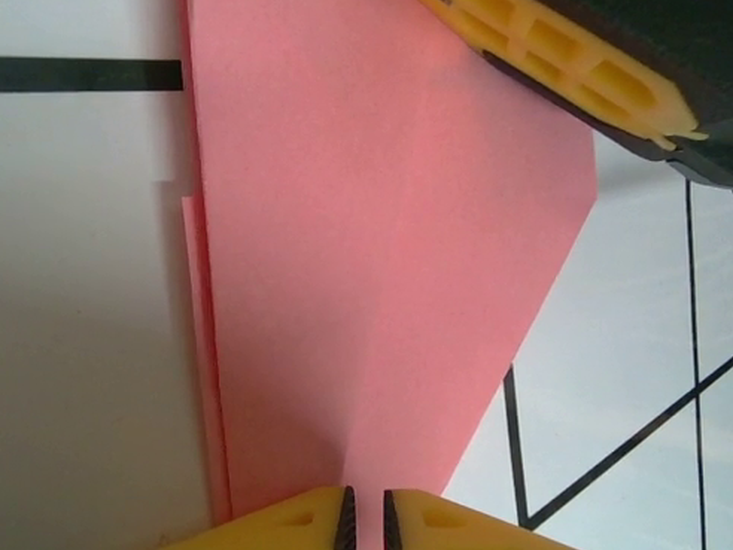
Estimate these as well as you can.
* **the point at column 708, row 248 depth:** 20 centimeters
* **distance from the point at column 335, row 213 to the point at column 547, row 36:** 4 centimeters
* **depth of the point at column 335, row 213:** 10 centimeters
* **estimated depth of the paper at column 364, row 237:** 10 centimeters
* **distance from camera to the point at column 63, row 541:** 7 centimeters
